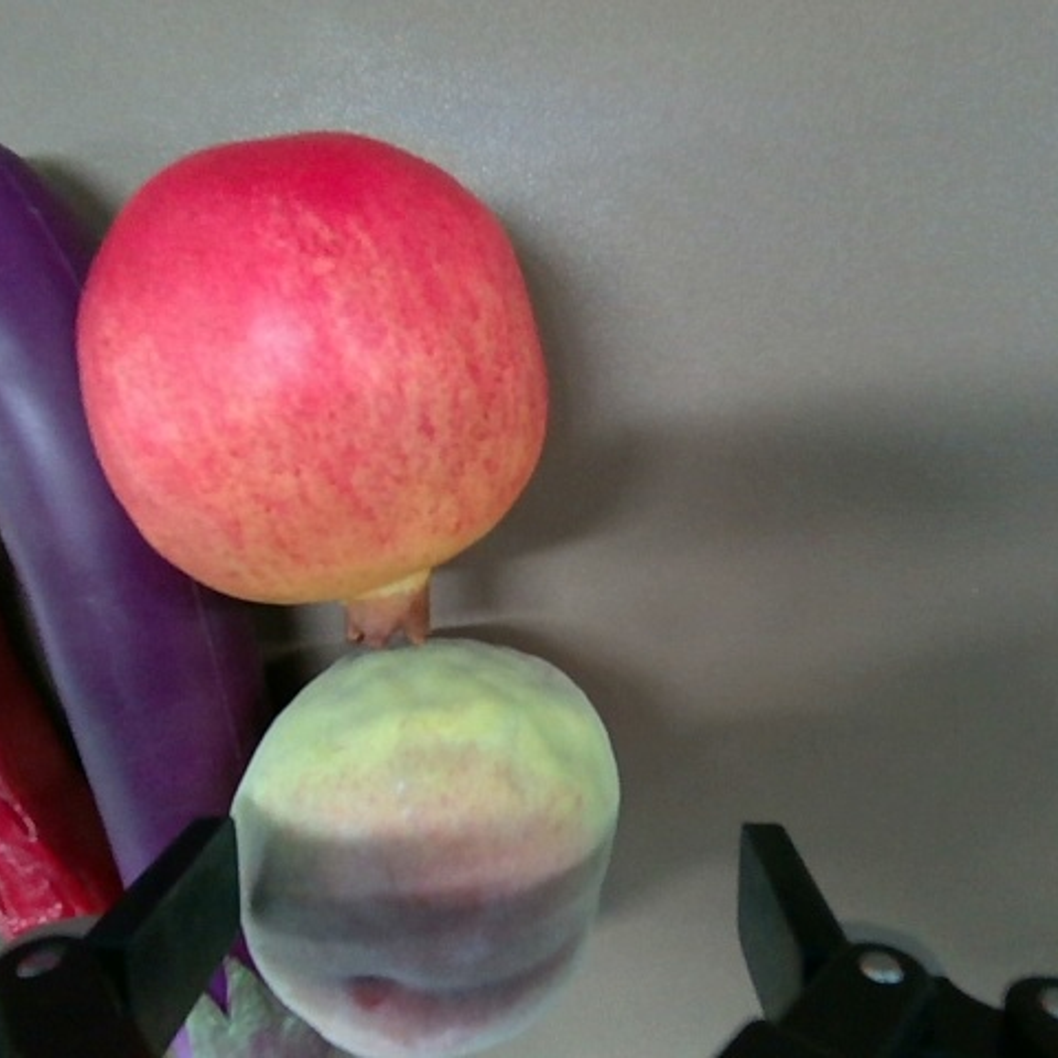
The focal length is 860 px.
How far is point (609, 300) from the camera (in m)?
0.18
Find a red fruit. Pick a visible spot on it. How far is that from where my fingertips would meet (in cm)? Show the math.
Where the fingertips would meet: at (496, 843), depth ≈ 16.4 cm
Red fruit: at (311, 364), depth ≈ 11.2 cm
Ahead = object depth - fingertip depth = 11.2 - 16.4 = -5.2 cm
Right of the fingertips ≈ -2.1 cm
Down from the fingertips ≈ -8.2 cm
Total distance = sqrt(ahead^2 + right^2 + down^2) = sqrt((-5.2)^2 + (-2.1)^2 + (-8.2)^2) = 9.9 cm
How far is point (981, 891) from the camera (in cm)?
19.1
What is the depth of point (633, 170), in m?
0.17
